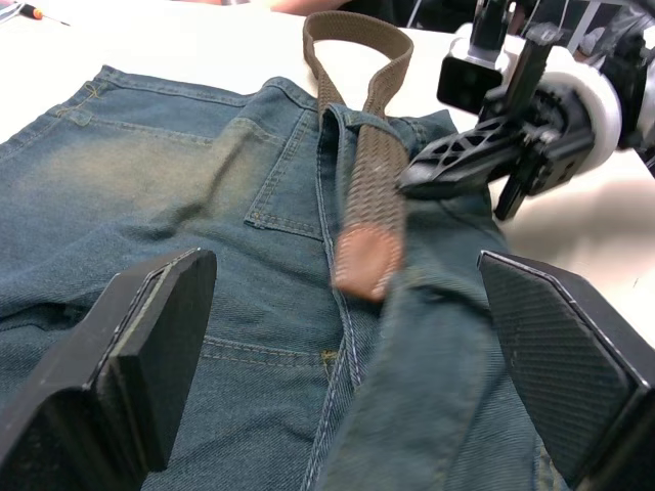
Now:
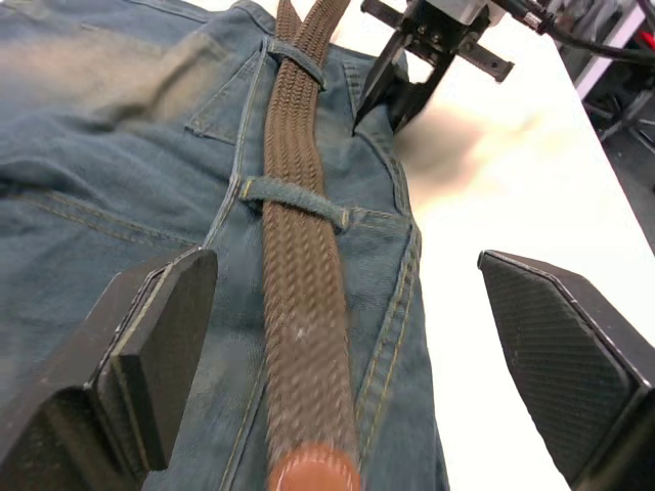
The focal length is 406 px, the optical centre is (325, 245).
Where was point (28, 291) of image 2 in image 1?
hidden
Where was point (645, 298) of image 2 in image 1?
out of view
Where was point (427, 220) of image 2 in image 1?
hidden
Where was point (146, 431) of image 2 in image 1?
on the gripper
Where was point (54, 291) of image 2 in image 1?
hidden
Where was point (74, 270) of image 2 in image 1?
hidden
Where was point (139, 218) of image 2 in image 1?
[218, 331]
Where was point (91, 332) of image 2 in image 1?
on the gripper
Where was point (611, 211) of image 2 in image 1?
out of view
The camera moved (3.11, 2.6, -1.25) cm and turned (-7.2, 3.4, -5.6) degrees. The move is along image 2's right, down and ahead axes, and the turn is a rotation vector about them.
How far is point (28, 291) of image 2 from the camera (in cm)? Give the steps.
In image 1: hidden, so can't triangulate
Depth by eye: about 18.8 cm
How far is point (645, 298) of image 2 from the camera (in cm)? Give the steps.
In image 1: out of view, so can't triangulate
Depth by eye: about 25.1 cm
